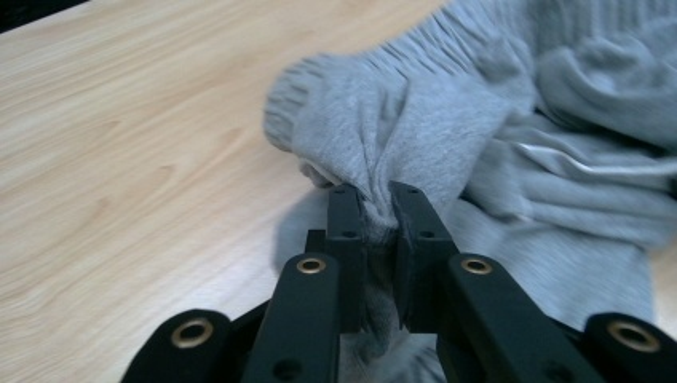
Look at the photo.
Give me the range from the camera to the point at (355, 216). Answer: The point at (355, 216) sits about 3.6 inches away.
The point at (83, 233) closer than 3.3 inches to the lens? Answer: No.
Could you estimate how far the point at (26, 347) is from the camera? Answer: About 6.7 inches.
